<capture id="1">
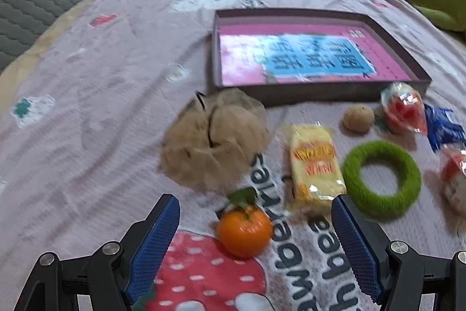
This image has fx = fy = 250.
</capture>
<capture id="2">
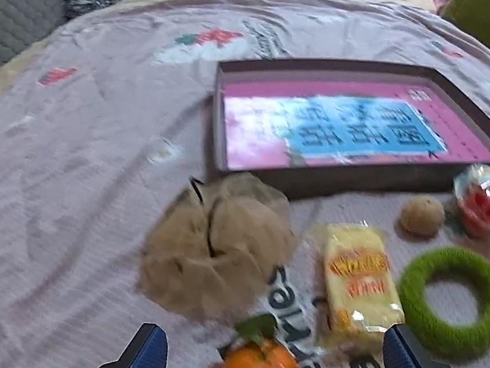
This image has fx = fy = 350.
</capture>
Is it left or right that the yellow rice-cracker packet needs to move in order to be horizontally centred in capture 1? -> Left
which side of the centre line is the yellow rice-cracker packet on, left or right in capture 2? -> Right
